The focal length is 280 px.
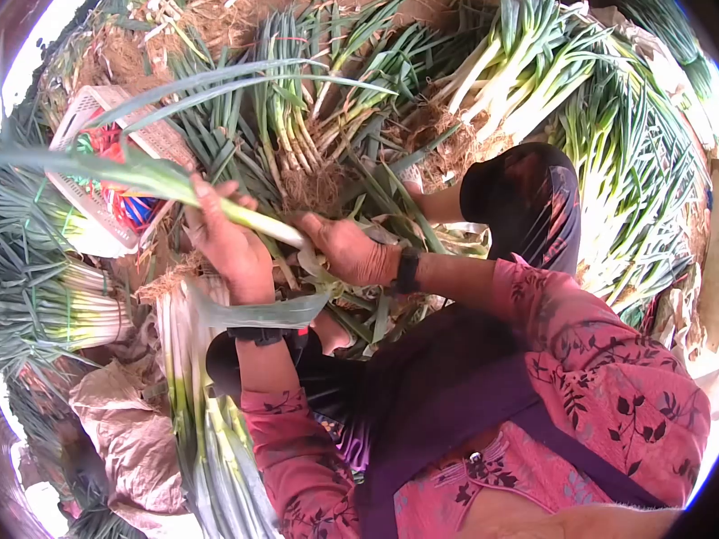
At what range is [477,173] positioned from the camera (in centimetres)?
46.3

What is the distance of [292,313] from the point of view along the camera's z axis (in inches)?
10.57

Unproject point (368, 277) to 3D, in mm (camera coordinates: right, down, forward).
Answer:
(12, 10, 355)

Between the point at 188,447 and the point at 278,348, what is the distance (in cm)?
46.4

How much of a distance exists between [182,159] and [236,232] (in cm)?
72.4

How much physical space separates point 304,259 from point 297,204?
42.2cm

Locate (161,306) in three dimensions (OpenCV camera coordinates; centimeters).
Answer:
(-51.5, 10.2, 58.1)

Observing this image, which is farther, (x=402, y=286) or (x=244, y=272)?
(x=402, y=286)

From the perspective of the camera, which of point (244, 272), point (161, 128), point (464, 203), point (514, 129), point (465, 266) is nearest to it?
point (244, 272)

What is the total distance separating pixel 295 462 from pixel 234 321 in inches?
7.13

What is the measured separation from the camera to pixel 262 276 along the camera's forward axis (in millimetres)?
286

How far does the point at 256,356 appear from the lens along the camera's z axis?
0.28m

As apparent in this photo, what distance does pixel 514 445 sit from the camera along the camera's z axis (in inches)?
6.84

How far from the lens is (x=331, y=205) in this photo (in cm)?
72.4

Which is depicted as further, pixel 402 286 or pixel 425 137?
pixel 425 137

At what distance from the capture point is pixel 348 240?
345mm

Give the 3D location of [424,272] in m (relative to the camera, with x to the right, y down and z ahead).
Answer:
(0.081, 0.004, 0.340)

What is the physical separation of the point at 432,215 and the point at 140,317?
4.221 ft

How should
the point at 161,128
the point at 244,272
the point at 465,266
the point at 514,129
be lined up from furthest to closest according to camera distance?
the point at 161,128 → the point at 514,129 → the point at 465,266 → the point at 244,272

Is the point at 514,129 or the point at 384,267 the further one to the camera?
the point at 514,129

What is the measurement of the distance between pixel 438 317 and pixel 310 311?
0.27 meters

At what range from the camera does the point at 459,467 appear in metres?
0.21

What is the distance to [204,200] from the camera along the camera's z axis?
25.2 cm
